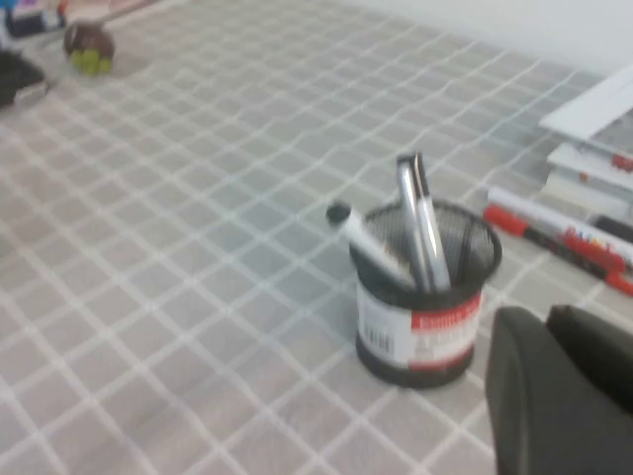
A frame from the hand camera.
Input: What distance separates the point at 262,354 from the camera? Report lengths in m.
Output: approximately 0.415 meters
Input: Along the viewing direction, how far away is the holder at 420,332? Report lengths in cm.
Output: approximately 36.0 centimeters
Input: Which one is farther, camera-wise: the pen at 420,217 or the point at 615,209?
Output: the point at 615,209
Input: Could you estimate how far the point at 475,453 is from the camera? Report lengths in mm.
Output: approximately 352 millimeters
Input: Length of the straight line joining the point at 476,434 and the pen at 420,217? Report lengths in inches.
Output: approximately 5.3 inches
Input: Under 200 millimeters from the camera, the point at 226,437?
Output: no
